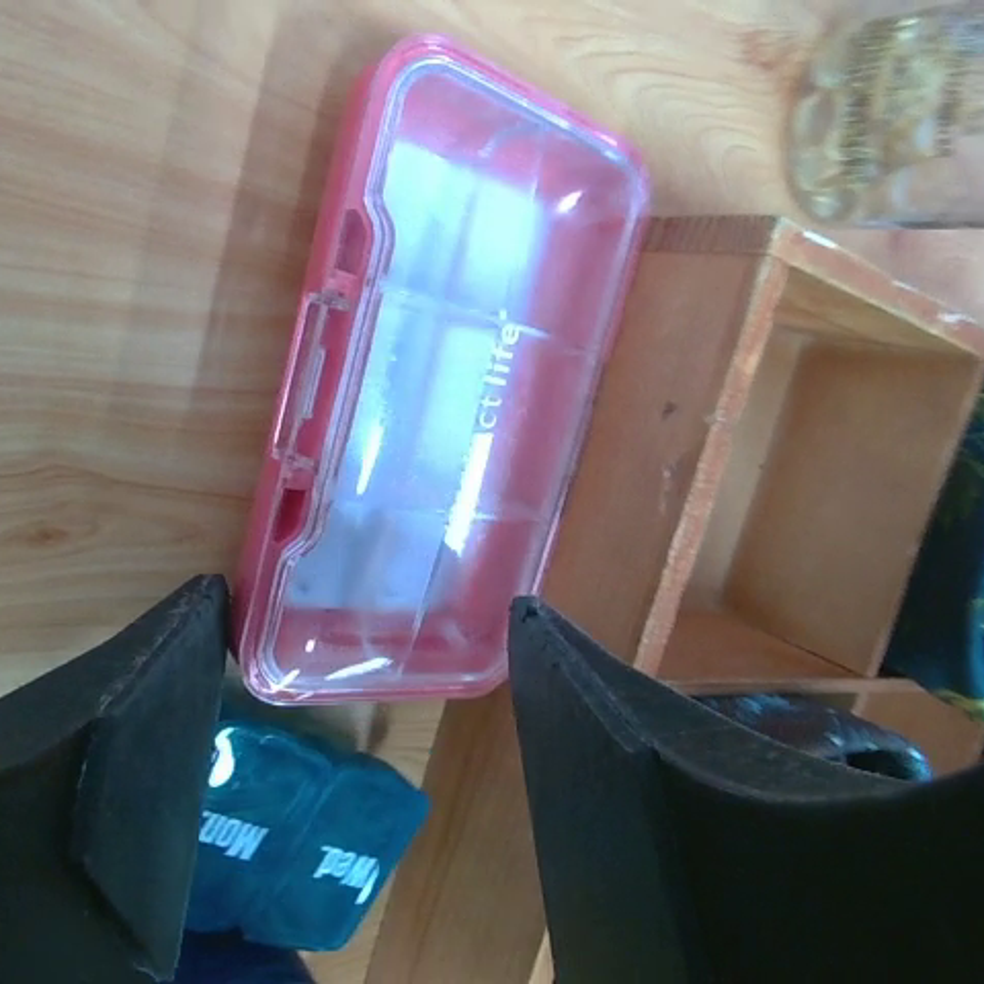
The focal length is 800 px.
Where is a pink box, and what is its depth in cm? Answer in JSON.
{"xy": [482, 216], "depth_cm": 14.7}
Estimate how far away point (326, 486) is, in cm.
14.1
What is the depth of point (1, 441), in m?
0.130
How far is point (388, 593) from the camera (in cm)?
15.6
